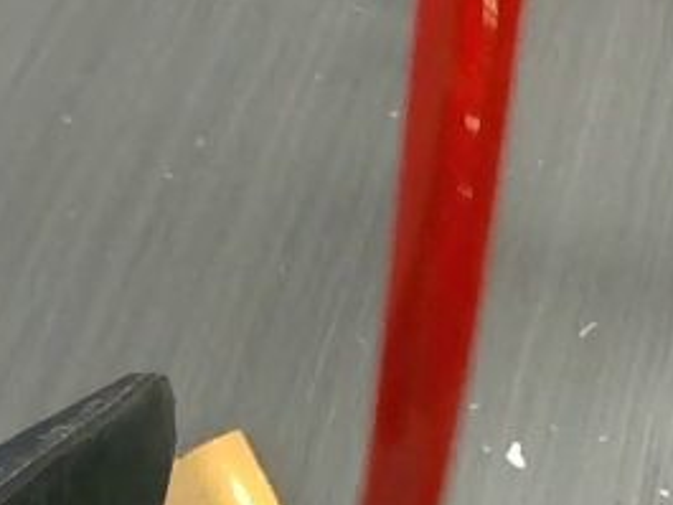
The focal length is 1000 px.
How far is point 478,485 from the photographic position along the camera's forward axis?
1.322 feet

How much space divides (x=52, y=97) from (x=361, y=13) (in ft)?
0.502

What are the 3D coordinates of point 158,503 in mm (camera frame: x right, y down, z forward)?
(-26, 37, 148)

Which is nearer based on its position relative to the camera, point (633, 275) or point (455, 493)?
point (455, 493)

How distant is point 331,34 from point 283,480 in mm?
218

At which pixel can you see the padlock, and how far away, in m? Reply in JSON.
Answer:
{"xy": [217, 496], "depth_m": 0.393}

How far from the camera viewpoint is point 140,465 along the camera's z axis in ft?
0.453

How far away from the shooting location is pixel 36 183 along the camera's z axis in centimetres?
47.2

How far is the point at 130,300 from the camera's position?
44.7cm

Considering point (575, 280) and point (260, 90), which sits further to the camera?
point (260, 90)

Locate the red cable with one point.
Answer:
[445,257]

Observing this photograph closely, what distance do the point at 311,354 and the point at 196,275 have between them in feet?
0.206

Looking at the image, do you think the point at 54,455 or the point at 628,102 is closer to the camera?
the point at 54,455

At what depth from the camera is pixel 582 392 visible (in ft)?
1.361

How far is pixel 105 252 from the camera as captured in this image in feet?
1.498

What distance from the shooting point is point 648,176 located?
0.453m

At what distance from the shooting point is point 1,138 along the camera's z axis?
1.587 ft

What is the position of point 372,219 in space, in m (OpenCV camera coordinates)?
(0.017, -0.015, 0.454)

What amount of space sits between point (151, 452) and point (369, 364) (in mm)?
288
